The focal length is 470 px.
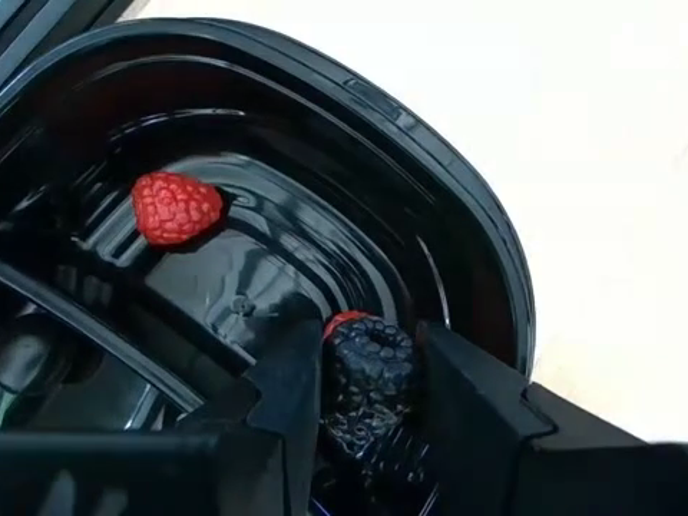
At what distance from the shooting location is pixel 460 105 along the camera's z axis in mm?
173

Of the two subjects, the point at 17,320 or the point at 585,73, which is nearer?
the point at 17,320

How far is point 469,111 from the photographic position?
17.3cm

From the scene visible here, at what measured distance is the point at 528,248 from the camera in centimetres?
16.8

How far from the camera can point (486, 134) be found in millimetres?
173

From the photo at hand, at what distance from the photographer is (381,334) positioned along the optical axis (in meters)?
0.10

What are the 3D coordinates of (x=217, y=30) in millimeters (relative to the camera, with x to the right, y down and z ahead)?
(-32, -57, 115)

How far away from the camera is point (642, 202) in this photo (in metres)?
0.17

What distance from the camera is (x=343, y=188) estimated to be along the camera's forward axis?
5.44 inches

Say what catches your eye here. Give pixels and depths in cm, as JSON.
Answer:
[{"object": "dark berry", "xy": [367, 384], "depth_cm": 9.4}, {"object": "tupperware", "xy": [485, 244], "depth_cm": 12.2}]

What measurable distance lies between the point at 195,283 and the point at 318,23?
0.346 feet

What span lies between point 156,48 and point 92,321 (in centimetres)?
7.2

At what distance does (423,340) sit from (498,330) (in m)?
0.04

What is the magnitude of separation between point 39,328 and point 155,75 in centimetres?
8.1

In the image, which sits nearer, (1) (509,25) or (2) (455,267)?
(2) (455,267)

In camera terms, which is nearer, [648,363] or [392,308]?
[392,308]

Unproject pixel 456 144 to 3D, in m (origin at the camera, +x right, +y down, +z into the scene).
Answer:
(0.040, -0.041, 0.171)

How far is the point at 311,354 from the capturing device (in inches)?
3.40
